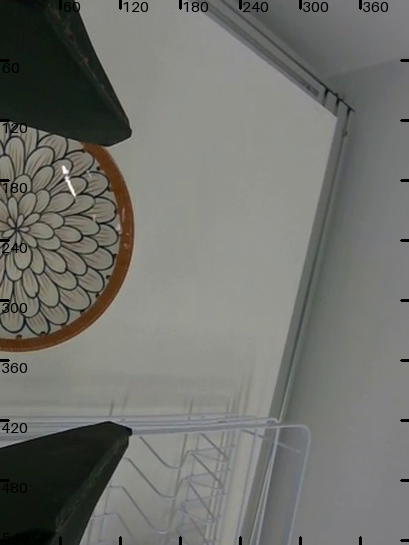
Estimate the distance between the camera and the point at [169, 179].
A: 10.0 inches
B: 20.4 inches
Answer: B
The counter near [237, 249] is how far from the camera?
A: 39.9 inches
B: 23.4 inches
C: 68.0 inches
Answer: B
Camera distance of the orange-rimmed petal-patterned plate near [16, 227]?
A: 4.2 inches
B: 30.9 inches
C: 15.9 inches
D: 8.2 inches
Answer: C
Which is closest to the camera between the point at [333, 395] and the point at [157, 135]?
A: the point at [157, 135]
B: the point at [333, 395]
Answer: A
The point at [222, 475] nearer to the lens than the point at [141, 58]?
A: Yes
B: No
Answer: B
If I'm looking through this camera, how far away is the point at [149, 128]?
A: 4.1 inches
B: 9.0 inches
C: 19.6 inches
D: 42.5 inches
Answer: C
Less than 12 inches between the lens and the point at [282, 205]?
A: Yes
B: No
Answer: B
